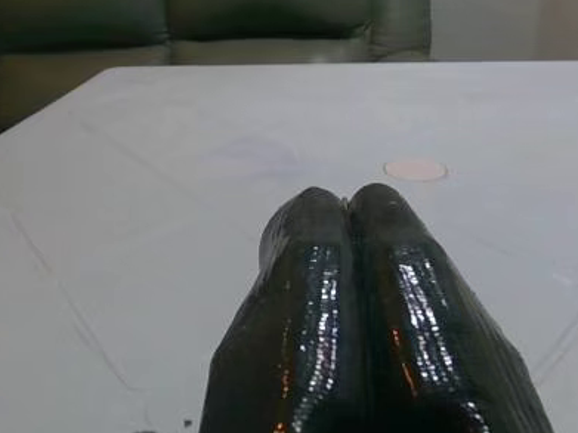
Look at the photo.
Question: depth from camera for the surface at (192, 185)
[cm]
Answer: 45.1 centimeters

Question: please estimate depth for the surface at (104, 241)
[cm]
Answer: 37.4 centimeters

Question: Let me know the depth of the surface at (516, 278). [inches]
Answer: 12.7 inches

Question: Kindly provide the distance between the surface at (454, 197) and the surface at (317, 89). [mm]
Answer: 384 millimeters

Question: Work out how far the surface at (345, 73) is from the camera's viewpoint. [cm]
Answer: 82.8 centimeters

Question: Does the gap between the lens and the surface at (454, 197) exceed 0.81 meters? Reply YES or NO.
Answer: NO

